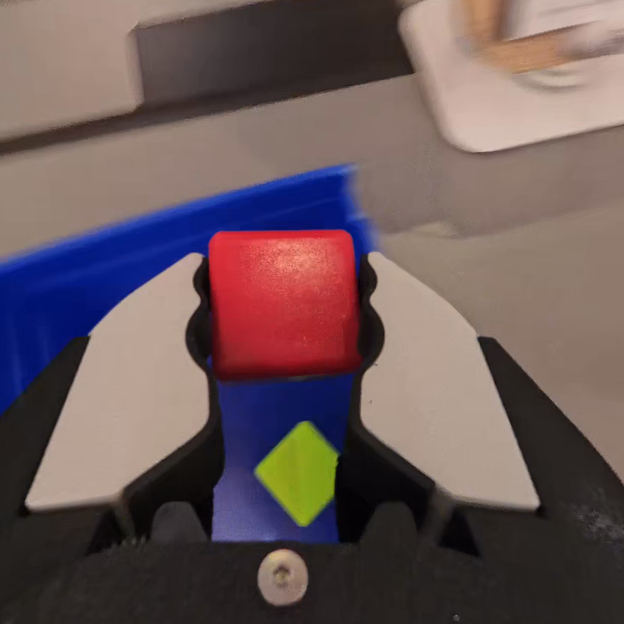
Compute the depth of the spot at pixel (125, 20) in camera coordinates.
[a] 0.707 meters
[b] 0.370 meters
b
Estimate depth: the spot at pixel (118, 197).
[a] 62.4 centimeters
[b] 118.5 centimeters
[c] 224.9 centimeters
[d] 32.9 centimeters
d
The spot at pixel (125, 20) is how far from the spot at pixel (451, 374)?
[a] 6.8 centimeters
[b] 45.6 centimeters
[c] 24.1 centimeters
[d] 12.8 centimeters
b
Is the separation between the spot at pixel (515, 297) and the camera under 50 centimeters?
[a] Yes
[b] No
a
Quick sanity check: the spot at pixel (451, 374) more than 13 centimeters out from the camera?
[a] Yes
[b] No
b
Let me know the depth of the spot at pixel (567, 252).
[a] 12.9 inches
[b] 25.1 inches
a
